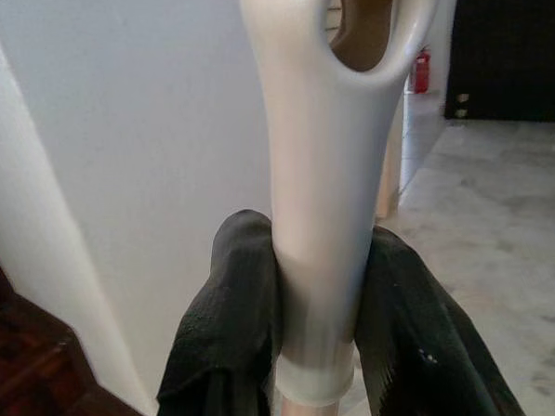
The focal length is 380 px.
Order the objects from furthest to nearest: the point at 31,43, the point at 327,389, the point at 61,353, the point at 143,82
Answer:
the point at 61,353 > the point at 143,82 > the point at 31,43 > the point at 327,389

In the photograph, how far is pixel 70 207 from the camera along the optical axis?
464mm

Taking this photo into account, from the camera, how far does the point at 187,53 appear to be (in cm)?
56.9

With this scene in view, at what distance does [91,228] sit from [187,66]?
0.275 metres

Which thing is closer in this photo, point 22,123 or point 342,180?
point 342,180

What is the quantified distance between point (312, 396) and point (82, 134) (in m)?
0.458

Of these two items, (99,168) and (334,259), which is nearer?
(334,259)

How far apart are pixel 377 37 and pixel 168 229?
57.3cm

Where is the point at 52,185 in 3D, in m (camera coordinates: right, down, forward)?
(-0.262, -0.027, 0.445)

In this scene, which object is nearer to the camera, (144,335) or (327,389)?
(327,389)

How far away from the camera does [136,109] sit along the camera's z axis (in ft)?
1.681

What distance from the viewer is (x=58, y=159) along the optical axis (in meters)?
0.442

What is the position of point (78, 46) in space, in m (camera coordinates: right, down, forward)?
(-0.227, -0.184, 0.436)

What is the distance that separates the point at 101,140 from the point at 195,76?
189mm

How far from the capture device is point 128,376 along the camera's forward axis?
0.633 meters

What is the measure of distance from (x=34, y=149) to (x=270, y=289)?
45.0cm

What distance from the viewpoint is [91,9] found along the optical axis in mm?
440

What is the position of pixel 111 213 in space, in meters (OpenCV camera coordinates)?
(-0.223, 0.007, 0.511)

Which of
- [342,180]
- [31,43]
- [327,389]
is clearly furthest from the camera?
[31,43]

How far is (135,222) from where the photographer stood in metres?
0.545

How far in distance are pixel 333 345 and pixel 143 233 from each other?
518 mm

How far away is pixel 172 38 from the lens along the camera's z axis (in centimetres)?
54.1

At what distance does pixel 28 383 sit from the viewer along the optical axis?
0.758 metres
